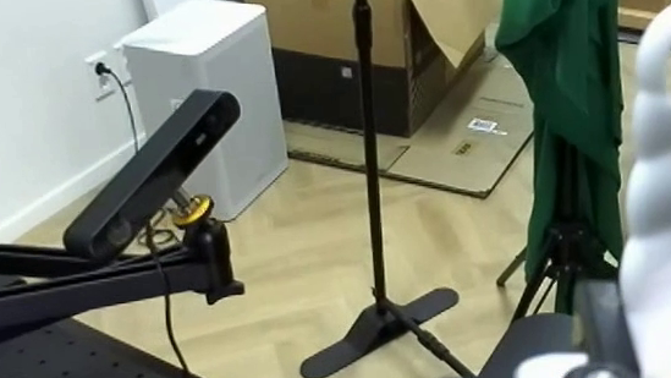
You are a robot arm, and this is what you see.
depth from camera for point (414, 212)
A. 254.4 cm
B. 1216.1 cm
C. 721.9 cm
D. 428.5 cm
A. 254.4 cm
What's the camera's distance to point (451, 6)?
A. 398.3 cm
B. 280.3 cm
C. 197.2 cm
B. 280.3 cm
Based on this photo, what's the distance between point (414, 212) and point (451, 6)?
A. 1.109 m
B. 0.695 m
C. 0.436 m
B. 0.695 m
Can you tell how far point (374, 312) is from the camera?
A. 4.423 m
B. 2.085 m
B. 2.085 m
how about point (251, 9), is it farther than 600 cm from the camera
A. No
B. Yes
A. No
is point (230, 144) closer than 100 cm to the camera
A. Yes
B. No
B. No
